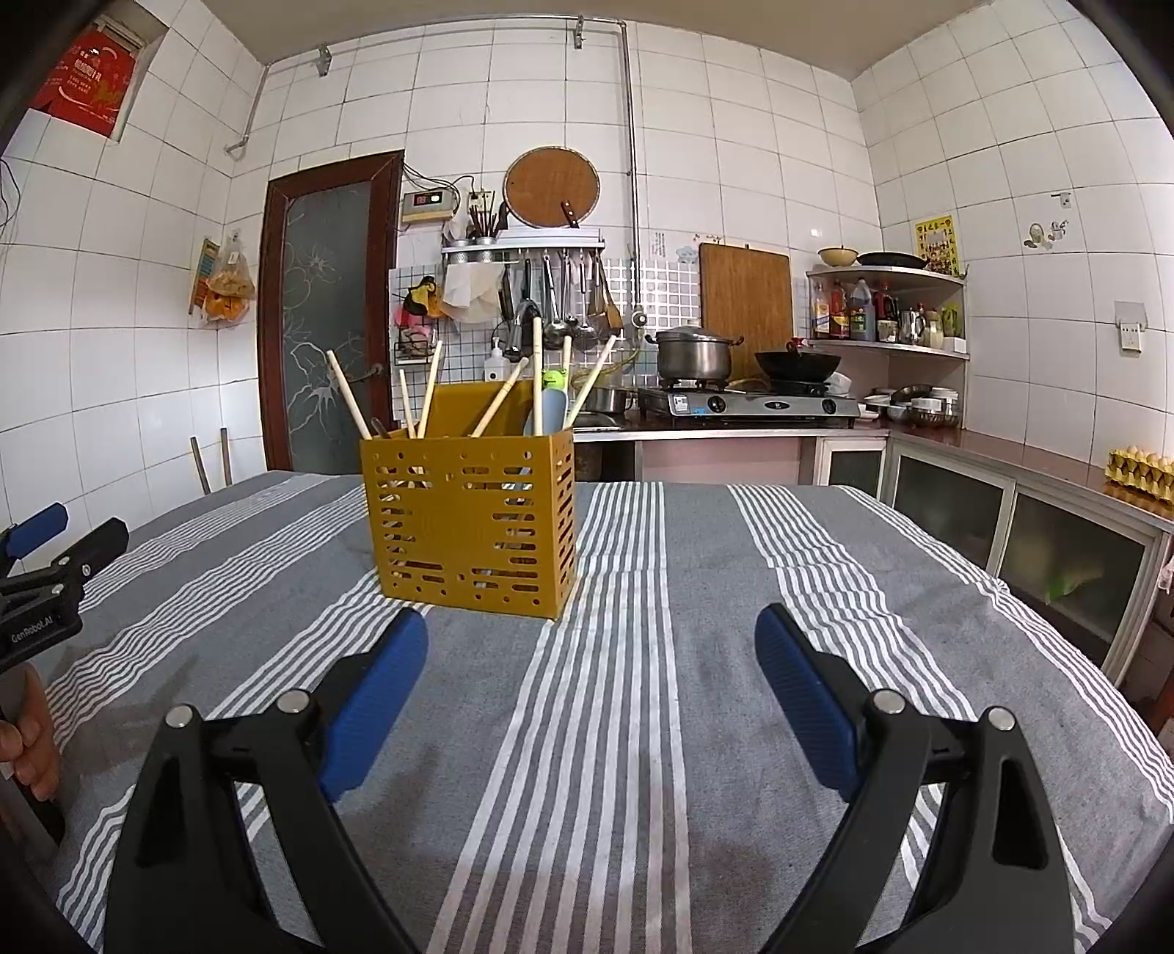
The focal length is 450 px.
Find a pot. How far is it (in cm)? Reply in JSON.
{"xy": [687, 352], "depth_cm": 133.1}
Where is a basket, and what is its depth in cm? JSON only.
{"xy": [470, 518], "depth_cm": 30.4}
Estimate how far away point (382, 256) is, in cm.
145.7
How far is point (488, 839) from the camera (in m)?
0.135
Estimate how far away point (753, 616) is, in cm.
29.5
